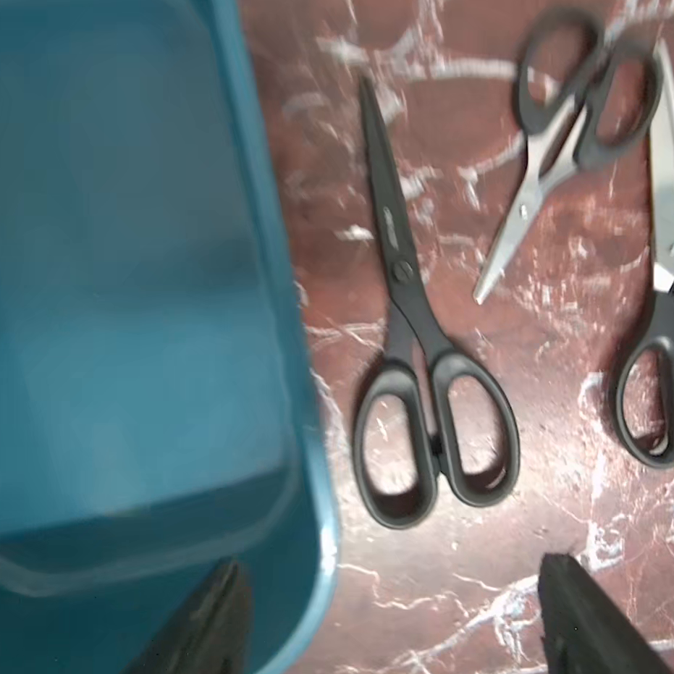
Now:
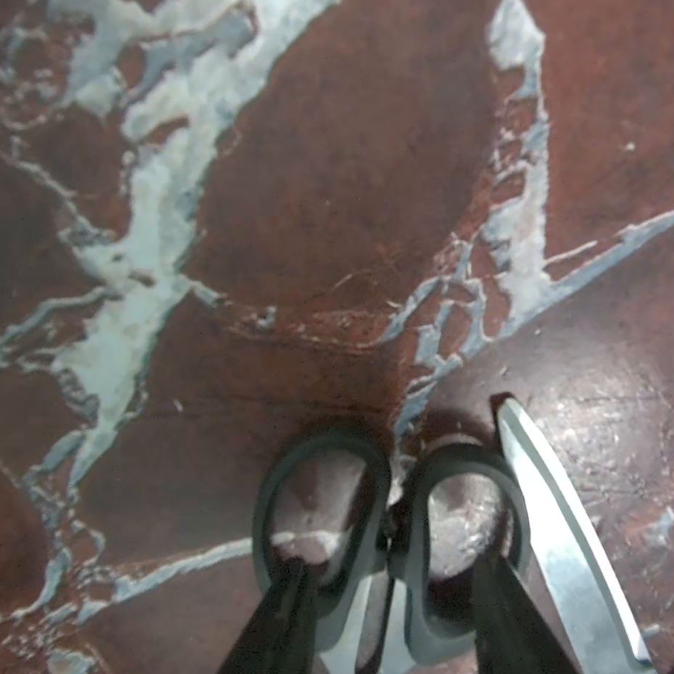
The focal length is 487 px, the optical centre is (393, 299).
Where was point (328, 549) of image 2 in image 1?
[547, 92]
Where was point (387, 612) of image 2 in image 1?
[567, 137]
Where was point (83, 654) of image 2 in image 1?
[396, 97]
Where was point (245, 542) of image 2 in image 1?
[508, 69]
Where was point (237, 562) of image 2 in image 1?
[501, 76]
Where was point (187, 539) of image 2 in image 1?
[482, 50]
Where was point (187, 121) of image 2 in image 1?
out of view
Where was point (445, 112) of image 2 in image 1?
out of view
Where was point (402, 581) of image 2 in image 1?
[584, 116]
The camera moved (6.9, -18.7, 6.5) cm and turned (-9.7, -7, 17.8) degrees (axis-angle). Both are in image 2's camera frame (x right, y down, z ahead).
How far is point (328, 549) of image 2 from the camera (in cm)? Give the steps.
In image 1: (547, 92)
Lens distortion: small, but non-square pixels can throw off triangulation
Depth ≈ 11.1 cm
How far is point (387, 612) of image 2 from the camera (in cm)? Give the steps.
In image 1: (567, 137)
Lens distortion: small, but non-square pixels can throw off triangulation
Depth ≈ 11.3 cm
